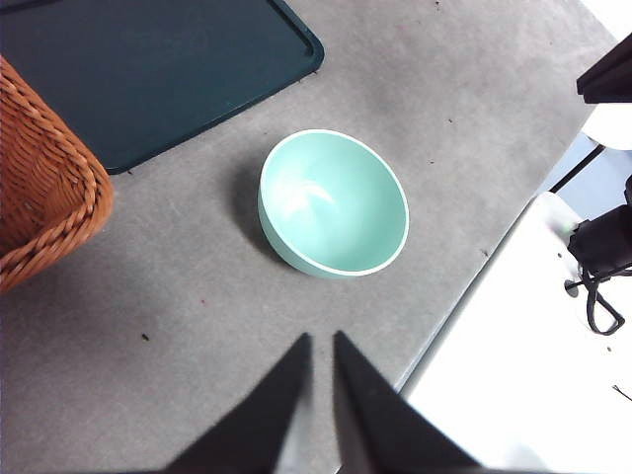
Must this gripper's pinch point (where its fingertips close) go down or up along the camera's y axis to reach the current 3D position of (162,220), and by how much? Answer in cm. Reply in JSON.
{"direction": "up", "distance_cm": 4.2}

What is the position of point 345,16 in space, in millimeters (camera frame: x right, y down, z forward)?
(24, -249, 506)

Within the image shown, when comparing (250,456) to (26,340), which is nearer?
(250,456)

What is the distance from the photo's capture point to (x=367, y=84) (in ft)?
1.564

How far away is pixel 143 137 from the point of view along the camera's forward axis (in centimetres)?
34.2

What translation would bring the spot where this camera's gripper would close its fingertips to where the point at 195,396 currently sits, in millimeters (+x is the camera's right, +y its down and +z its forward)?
(-83, 72, 165)

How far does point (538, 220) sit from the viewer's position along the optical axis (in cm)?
49.9

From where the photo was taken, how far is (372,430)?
76 mm

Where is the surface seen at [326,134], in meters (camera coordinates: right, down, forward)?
(0.002, -0.081, 0.351)

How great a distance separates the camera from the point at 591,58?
720 millimetres

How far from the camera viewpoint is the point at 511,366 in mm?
403

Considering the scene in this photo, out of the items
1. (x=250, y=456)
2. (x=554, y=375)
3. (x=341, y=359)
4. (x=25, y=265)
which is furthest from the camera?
(x=554, y=375)

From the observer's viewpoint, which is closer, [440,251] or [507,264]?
[440,251]

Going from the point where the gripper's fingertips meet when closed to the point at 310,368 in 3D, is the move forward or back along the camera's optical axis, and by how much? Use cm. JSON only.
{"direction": "back", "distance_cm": 1.8}

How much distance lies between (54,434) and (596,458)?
432 millimetres

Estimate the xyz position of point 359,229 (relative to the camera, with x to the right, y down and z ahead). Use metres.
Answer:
(0.030, -0.007, 0.373)

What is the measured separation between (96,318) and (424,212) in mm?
294

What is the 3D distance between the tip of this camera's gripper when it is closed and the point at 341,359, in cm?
2.0

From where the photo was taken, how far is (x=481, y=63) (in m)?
0.582

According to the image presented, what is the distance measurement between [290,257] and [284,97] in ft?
0.587

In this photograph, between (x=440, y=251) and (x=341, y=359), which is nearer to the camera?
(x=341, y=359)

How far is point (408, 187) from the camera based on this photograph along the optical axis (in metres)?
0.441

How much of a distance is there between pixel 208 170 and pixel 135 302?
119 mm

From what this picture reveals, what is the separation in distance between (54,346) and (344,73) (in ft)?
1.175

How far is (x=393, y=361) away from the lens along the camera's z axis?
356 mm

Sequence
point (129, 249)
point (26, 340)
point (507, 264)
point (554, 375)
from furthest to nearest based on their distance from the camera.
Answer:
point (507, 264) → point (554, 375) → point (129, 249) → point (26, 340)

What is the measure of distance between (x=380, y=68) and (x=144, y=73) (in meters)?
0.251
